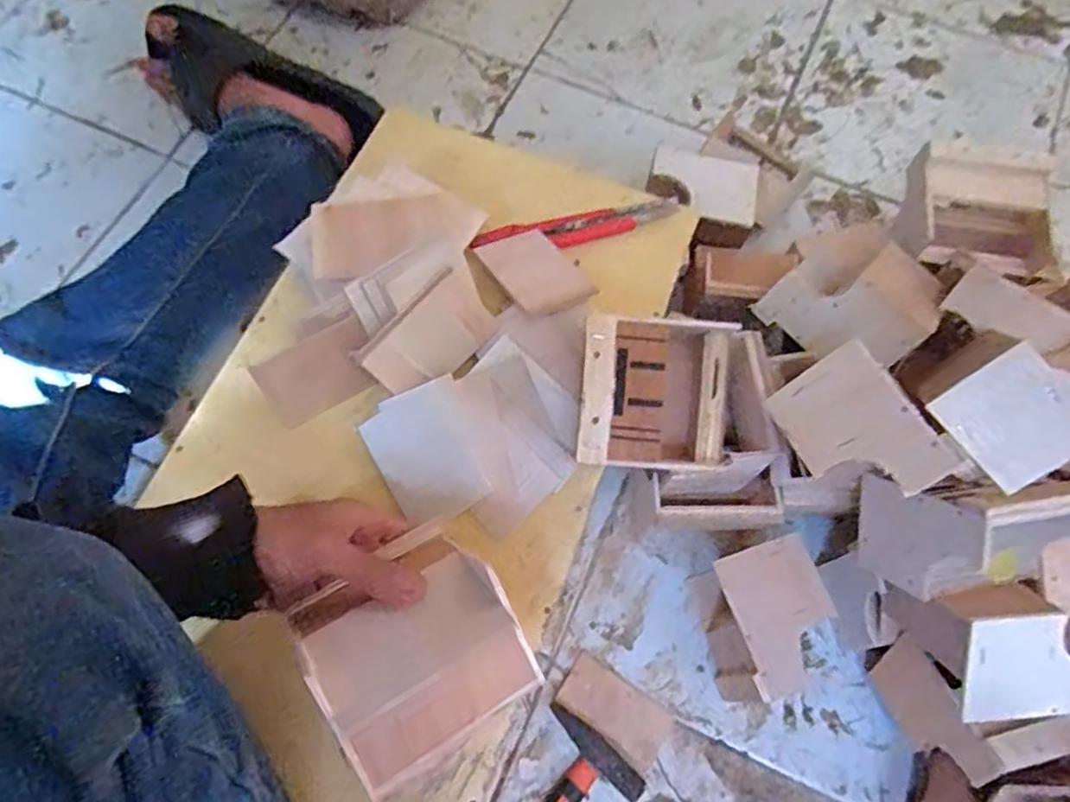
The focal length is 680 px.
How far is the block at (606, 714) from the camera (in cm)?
56.1
